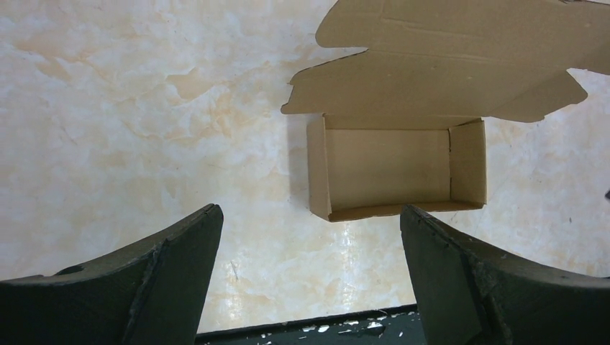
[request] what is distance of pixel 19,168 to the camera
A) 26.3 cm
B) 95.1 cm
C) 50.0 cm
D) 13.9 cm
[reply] A
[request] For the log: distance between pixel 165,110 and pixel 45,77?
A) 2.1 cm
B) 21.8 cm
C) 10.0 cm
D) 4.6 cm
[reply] C
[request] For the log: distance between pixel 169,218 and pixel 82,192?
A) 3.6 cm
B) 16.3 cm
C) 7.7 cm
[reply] C
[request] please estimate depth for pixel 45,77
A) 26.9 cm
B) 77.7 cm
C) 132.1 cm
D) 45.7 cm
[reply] A
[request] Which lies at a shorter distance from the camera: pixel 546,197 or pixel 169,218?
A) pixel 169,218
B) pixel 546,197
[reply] A
